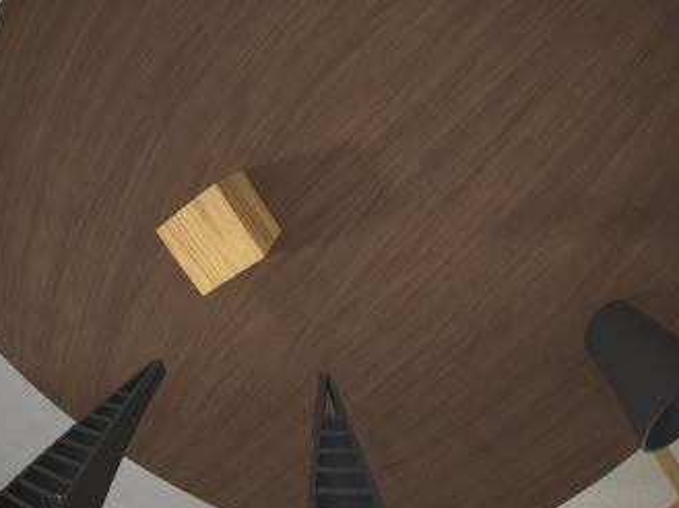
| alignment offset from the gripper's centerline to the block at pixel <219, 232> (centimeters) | left: 1.7; up: 3.6 |
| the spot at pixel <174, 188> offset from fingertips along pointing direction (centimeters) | 8.8 |
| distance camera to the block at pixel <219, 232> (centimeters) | 14.4 |
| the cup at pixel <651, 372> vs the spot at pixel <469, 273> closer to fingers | spot at pixel <469, 273> |
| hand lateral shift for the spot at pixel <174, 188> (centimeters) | left: 5.8 |
